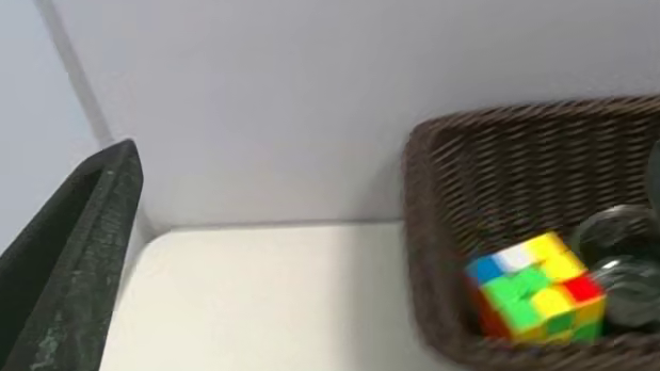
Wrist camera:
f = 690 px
Point [461, 69] is at a depth of eighteen inches.
Point [159, 287] is at a depth of twenty-one inches.
In this image, the depth of point [239, 48] is roughly eighteen inches.
The Euclidean distance from point [461, 69] to point [38, 3] measures eleven inches.
The camera's distance to point [486, 103] comes out to eighteen inches.
Along the camera's viewing axis, point [150, 251] is twenty-two inches out.
From the lens, point [38, 3] is about eighteen inches away.
Measured point to point, point [239, 48] and point [263, 121] are two inches apart.
